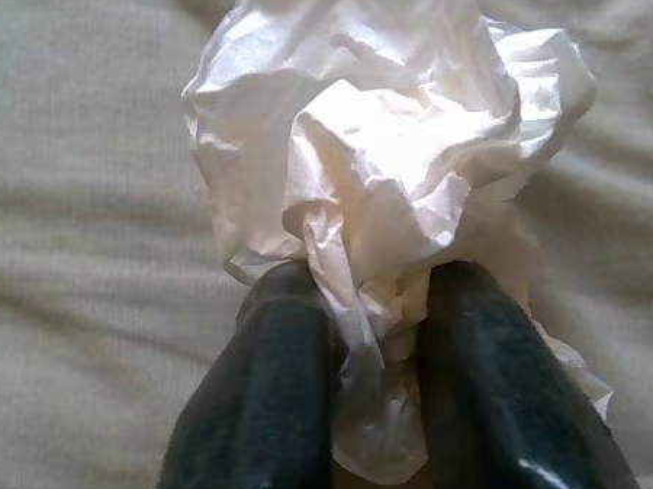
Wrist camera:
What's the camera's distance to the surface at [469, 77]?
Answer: Approximately 8.9 cm.
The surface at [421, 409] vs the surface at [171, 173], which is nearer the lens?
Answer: The surface at [421, 409].
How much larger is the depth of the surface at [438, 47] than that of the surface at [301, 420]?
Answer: Approximately 3.2 cm.
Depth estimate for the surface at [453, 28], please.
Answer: Approximately 9.1 cm.
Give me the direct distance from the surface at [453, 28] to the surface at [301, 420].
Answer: Approximately 6.4 cm.
